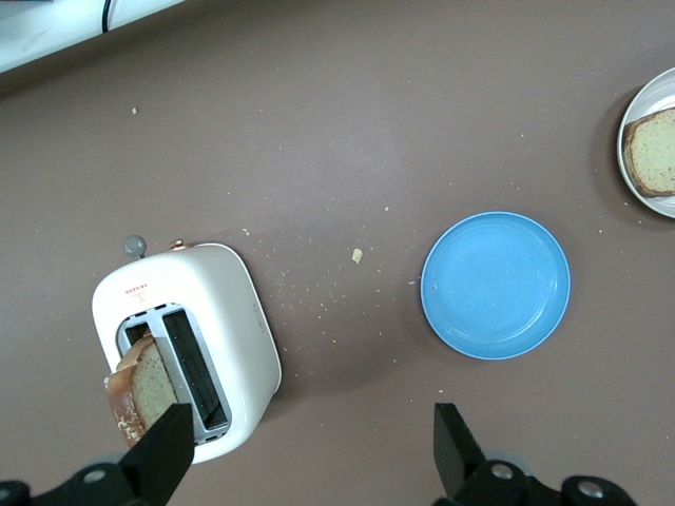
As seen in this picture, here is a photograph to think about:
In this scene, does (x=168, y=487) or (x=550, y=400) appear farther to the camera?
(x=550, y=400)

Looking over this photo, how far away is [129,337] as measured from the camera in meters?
0.419

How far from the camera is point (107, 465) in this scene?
10.9cm

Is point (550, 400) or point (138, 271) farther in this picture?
point (550, 400)

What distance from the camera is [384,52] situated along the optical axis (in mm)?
539

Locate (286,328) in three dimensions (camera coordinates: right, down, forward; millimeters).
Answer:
(-76, 99, 572)

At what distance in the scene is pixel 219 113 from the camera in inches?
21.63

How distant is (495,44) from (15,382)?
0.821 metres

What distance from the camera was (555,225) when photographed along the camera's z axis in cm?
55.4

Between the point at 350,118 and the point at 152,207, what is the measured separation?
298mm

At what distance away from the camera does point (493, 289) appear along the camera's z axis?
0.557 m

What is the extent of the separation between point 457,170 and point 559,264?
184 mm

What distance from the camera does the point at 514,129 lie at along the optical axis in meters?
0.544

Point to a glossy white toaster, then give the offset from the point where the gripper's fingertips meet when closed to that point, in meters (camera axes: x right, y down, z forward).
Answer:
(189, 346), offset (-0.151, 0.032, 0.270)

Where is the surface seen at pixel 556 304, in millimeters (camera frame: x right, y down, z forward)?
(290, 63, 547)

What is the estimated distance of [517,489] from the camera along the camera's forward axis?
9.7 cm

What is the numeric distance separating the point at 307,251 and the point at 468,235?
219 millimetres

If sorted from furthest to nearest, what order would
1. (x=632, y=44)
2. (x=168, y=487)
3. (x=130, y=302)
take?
(x=632, y=44)
(x=130, y=302)
(x=168, y=487)
